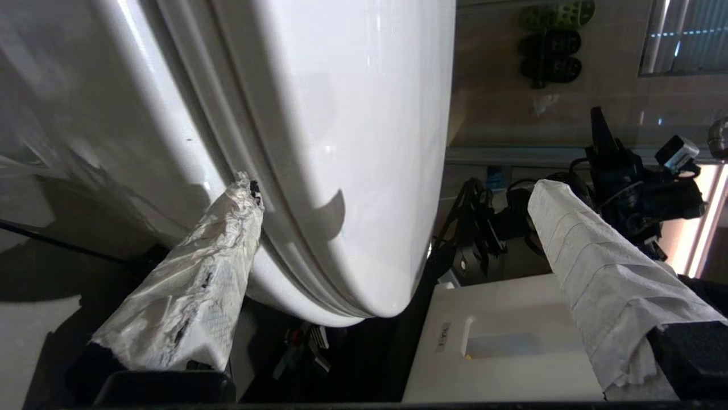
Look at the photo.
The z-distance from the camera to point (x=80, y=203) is 500 millimeters.
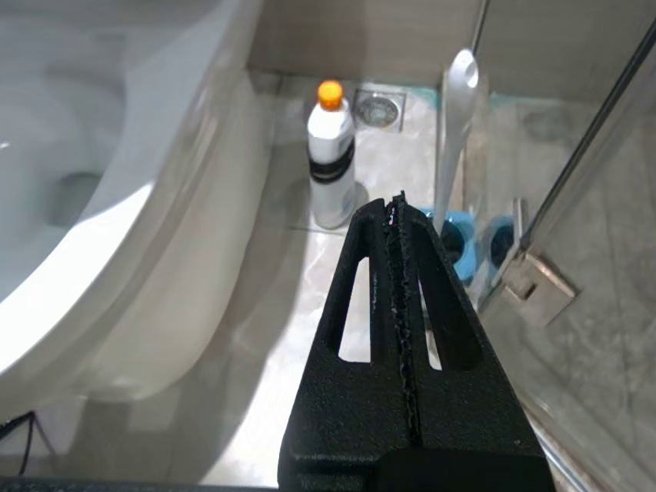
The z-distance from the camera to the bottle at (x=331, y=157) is 677 millimeters.
